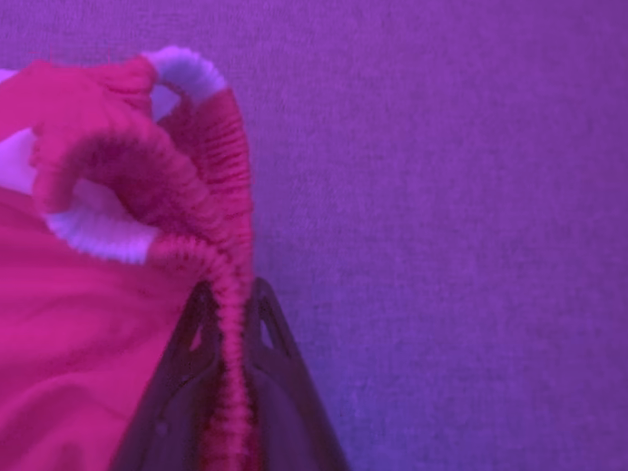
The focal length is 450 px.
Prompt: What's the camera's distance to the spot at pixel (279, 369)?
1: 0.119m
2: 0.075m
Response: 2

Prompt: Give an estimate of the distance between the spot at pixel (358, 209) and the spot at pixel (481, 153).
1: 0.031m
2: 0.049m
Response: 2

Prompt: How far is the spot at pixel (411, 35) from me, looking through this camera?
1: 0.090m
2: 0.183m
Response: 2

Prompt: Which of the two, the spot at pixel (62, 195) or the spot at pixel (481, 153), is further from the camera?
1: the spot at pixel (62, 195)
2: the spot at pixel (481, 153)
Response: 2

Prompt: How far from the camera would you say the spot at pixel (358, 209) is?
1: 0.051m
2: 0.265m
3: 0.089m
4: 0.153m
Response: 4

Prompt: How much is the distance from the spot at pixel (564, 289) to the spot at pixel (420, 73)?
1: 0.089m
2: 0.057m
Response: 1

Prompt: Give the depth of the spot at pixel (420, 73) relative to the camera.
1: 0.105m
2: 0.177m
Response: 2

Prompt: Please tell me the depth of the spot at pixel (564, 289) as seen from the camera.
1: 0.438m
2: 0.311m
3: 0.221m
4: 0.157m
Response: 4

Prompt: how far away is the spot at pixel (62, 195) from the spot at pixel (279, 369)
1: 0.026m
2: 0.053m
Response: 2

